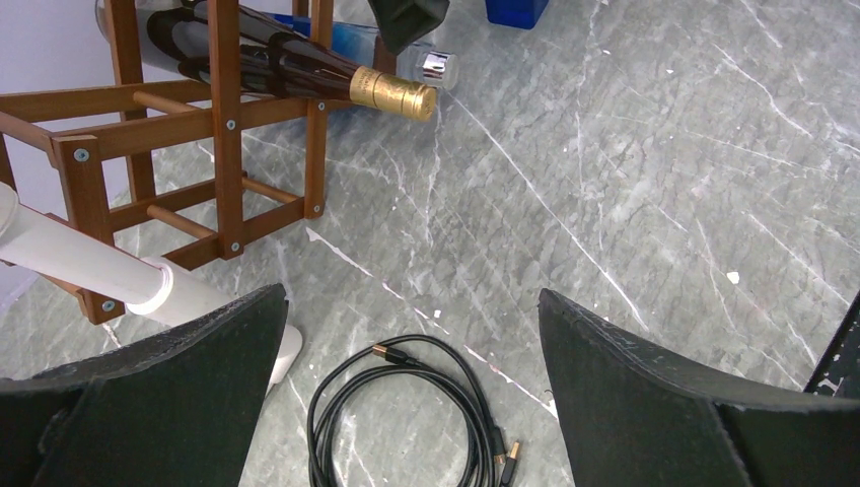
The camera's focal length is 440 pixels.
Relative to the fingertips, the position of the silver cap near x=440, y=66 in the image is higher.
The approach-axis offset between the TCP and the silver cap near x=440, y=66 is 30.2 cm.
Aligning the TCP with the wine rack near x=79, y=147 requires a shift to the left.
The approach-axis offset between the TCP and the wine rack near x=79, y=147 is 11.8 cm.
